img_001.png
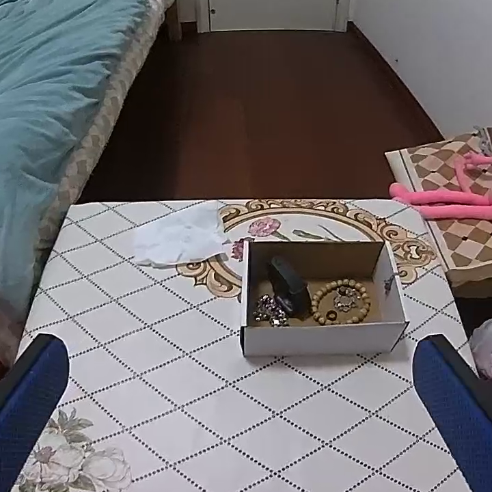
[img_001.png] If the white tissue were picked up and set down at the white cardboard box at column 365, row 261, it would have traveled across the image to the right.
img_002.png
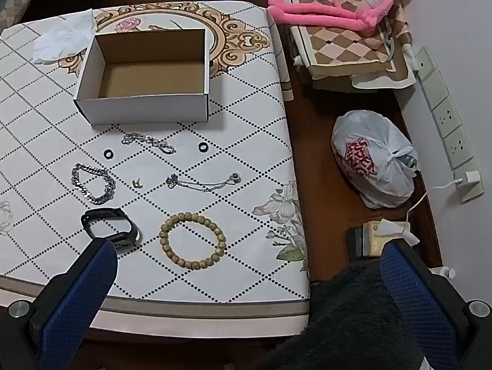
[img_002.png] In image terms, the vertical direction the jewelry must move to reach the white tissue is up.
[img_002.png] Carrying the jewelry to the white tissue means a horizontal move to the left in the frame.
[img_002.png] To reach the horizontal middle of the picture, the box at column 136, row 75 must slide right.
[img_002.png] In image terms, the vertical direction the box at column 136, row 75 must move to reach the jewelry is down.
